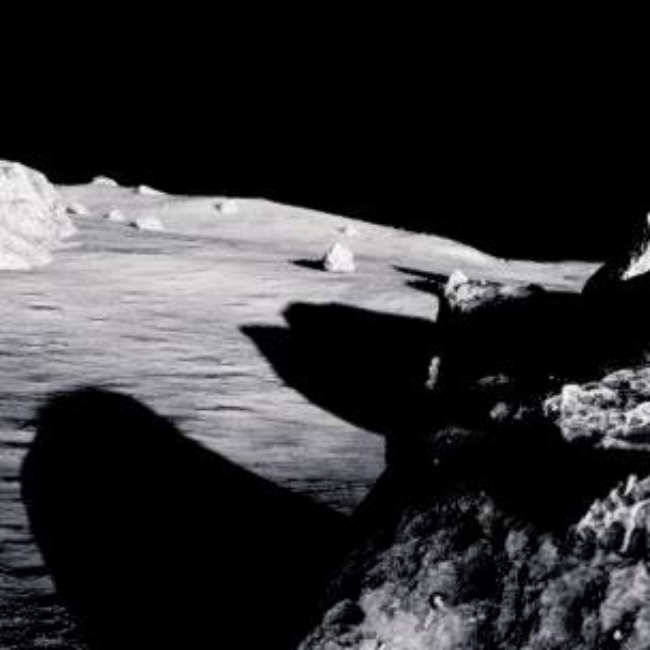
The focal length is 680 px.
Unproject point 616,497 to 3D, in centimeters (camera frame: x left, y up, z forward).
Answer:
(-146, -86, 323)

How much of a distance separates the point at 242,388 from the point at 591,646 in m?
22.8

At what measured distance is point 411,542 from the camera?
3.97m

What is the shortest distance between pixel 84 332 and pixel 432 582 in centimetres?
2851

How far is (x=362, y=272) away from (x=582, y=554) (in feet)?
148

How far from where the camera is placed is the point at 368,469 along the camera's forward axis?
53.4 feet

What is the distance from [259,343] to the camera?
32.4 meters

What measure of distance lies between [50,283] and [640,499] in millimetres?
39248

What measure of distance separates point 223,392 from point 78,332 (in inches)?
355

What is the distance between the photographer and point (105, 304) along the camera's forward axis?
3551cm

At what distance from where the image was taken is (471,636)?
10.5 feet

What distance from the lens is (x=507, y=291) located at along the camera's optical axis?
1977cm

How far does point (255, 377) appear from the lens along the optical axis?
27.2 m

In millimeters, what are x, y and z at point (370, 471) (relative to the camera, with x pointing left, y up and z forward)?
(-1129, -3584, 16006)

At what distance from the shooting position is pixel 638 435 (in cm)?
419

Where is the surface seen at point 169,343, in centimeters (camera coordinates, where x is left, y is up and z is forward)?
(660, -106, 3032)

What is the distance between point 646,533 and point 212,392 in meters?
21.7

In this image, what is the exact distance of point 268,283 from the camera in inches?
1680
